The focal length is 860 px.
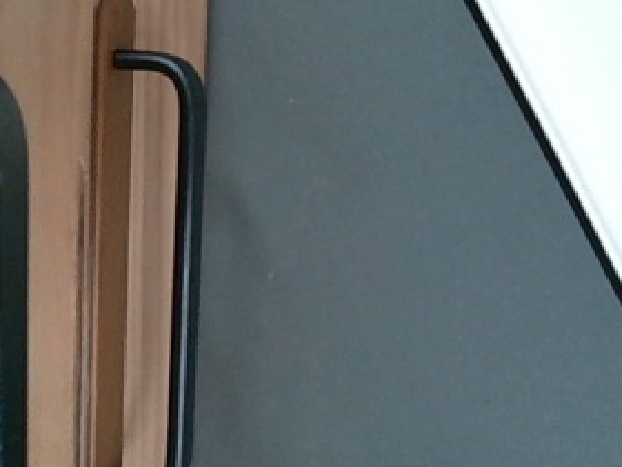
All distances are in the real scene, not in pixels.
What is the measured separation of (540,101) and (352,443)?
7.56 inches

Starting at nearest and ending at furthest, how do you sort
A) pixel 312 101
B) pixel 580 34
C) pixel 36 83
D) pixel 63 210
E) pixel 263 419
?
pixel 36 83, pixel 63 210, pixel 580 34, pixel 312 101, pixel 263 419

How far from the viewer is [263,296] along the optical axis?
0.444 meters

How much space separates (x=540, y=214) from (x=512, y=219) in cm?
1.3

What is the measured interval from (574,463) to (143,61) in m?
0.285

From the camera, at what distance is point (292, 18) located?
41.7cm

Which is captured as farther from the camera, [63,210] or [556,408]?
[556,408]

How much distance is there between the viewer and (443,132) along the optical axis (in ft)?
1.363

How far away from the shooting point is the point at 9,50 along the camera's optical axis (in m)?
0.220

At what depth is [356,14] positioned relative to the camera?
41.2 cm

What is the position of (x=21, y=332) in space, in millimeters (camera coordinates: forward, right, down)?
(165, -58, 20)

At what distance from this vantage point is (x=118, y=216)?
0.302 meters

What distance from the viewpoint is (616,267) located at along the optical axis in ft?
1.353

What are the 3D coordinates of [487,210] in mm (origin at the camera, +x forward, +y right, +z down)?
(418, 81, -12)

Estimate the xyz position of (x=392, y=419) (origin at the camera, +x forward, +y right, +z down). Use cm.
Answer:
(44.4, 3.9, 9.2)

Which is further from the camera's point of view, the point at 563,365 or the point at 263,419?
the point at 263,419

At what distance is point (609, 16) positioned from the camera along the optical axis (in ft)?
1.292

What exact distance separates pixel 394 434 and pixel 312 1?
8.61 inches

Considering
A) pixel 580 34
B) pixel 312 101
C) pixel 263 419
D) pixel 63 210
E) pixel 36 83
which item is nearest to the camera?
pixel 36 83

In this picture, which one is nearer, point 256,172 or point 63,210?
point 63,210

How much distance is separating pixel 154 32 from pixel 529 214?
194 millimetres

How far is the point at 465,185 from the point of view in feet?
1.371

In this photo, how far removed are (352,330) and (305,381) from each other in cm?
3.7
